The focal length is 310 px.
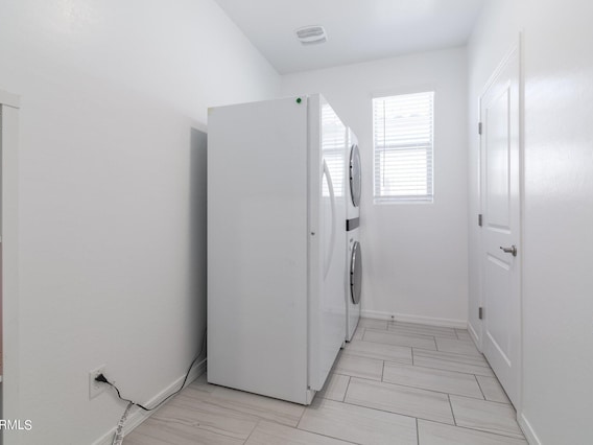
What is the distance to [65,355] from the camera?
122cm

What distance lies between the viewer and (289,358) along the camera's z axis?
1.75 metres

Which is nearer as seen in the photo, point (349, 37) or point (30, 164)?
point (30, 164)

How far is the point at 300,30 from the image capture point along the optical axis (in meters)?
2.59

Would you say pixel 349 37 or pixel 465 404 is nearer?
pixel 465 404

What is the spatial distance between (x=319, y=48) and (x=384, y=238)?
6.33 feet

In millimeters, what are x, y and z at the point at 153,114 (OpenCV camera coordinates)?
(-773, -586, 1649)

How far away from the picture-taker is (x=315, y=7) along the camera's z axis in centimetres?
230

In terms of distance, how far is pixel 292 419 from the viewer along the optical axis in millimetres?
1628

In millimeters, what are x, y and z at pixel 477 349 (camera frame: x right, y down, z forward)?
(1442, 1011, 2472)

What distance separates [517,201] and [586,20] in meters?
0.84

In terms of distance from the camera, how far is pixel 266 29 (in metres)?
2.59

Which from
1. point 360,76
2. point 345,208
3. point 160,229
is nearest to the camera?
point 160,229

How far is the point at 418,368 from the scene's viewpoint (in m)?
2.19

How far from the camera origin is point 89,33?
1.29 m

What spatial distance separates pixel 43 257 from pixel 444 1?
2.90 m

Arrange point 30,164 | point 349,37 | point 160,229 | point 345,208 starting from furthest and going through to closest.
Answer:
point 349,37 → point 345,208 → point 160,229 → point 30,164

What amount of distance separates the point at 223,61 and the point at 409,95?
1.83 m

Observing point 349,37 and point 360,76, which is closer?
point 349,37

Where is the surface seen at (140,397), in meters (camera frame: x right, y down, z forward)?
(-0.81, 0.91, 1.58)

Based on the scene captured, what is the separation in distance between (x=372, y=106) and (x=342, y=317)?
6.96 feet

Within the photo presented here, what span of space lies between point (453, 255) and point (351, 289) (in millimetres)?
1141

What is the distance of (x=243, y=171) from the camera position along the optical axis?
1835 millimetres
